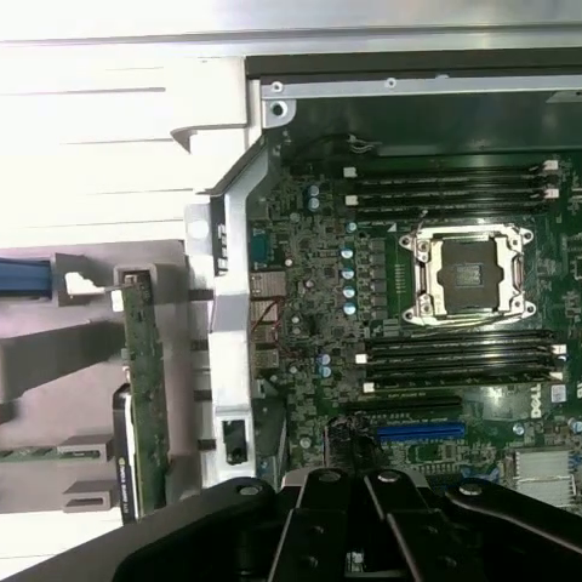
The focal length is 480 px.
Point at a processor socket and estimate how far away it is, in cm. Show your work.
Pixel: (467, 267)
Endpoints: (414, 278), (523, 272)
Size in pixels = sqrt((523 - 414)^2 + (278 - 272)^2) = 109 px
Physical size ≈ 8.3 cm
Distance = focal length * physical size / size in pixels = 480 * 8.3 / 109 = 36.6 cm
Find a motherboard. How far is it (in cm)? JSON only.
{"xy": [448, 306], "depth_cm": 35.9}
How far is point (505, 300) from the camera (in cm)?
35.9
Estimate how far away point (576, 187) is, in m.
0.36
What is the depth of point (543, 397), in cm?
36.8
